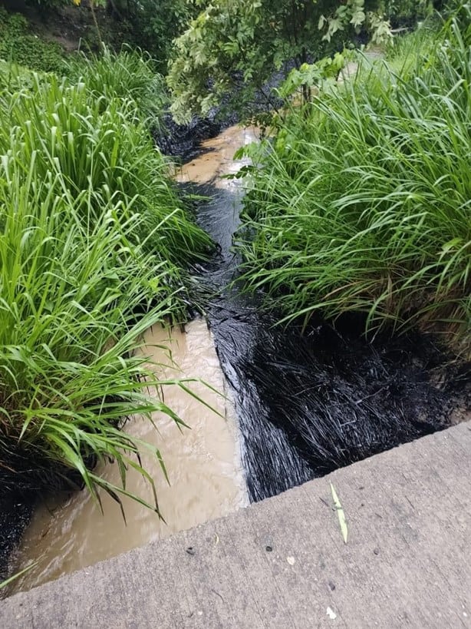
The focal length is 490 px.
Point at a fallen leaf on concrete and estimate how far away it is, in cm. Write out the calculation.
Pixel: (340, 514)
Edge pixels: (331, 483), (346, 543)
Size in pixels = √((346 − 331)² + (543 − 483)²) = 62 px
Real size ≈ 14.0 cm
Depth = focal length × real size / size in pixels = 490 × 14.0 / 62 = 110.6 cm
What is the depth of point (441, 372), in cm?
158.1
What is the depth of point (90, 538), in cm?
132.0
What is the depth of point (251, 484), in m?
1.453
